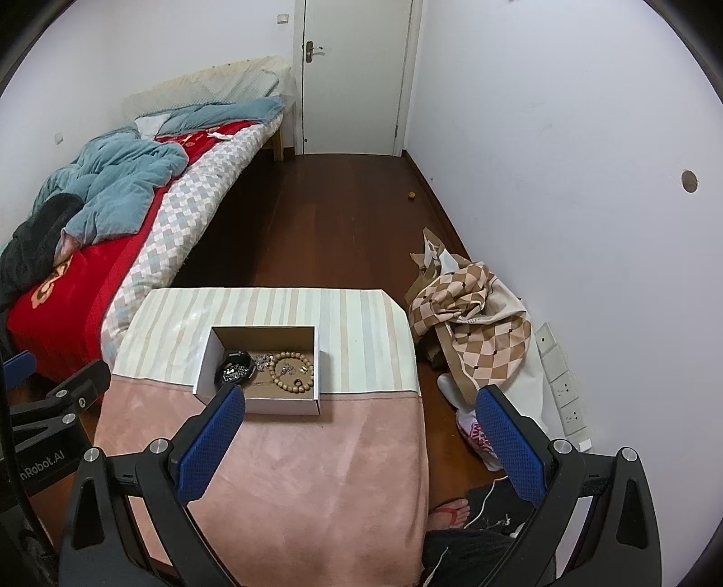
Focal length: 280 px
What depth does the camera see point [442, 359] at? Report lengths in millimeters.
Close to 856mm.
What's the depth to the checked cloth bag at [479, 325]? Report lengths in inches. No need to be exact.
I'd say 32in.
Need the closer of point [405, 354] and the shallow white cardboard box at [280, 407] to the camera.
the shallow white cardboard box at [280, 407]
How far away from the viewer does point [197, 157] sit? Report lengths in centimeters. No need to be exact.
93cm.
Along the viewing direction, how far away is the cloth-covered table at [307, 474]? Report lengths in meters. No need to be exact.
I'd say 0.33m.
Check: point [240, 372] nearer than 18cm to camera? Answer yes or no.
No.
